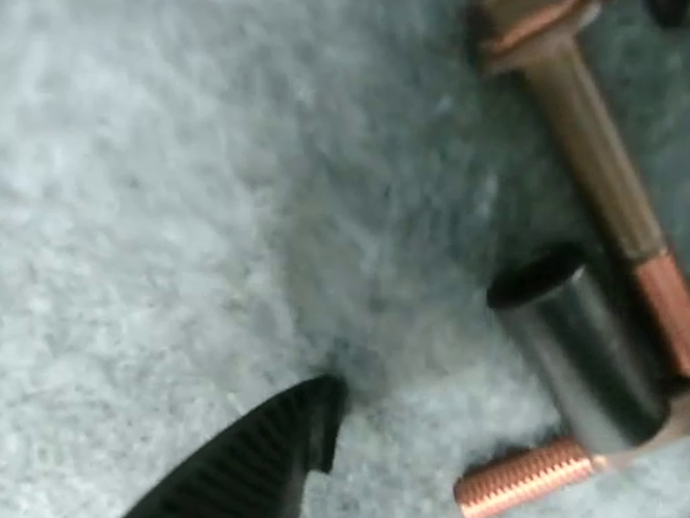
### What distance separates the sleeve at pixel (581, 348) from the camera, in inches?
3.9 inches

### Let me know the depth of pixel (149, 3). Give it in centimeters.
9.7 centimeters

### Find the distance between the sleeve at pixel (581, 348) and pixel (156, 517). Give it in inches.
2.7 inches

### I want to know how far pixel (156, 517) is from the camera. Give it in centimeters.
8.4 centimeters

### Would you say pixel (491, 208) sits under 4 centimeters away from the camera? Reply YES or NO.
NO

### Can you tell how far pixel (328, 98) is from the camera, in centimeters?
10.0 centimeters

